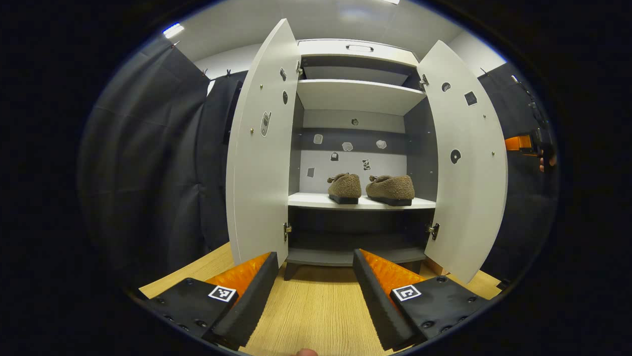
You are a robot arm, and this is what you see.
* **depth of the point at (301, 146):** 29 inches
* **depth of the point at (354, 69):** 21 inches
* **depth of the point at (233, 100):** 36 inches
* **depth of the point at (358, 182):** 17 inches
